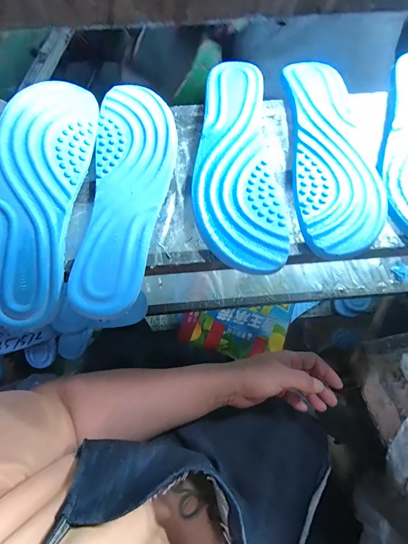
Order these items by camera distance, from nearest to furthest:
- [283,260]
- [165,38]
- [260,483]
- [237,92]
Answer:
[283,260] < [237,92] < [260,483] < [165,38]

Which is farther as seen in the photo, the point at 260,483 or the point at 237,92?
the point at 260,483

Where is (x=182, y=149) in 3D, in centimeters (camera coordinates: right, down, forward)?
(-2.3, -13.1, 29.4)

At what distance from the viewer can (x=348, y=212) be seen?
0.853 ft

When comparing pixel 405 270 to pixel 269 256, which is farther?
pixel 405 270

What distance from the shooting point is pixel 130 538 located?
19.4 centimetres

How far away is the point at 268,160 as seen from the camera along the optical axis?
0.288 meters

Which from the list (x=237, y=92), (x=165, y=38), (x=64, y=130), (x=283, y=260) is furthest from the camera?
(x=165, y=38)

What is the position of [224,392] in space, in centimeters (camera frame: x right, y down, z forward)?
(2.5, 14.6, 32.5)

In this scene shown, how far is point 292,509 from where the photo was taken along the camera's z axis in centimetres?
38.6

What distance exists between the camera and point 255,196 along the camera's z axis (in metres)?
0.269

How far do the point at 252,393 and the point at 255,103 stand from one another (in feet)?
1.089

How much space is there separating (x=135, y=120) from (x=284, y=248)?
0.206m

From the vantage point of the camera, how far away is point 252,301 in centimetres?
43.9

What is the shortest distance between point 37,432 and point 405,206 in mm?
413

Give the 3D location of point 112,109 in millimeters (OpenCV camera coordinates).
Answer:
(-98, -175, 293)

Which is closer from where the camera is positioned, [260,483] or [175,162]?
[175,162]

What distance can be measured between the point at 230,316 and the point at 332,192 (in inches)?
11.77

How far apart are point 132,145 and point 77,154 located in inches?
2.15

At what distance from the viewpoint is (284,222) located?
0.256 meters

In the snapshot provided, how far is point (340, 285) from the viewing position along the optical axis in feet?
1.469

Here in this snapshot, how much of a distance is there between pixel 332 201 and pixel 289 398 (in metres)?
0.288

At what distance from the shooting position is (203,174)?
10.96 inches
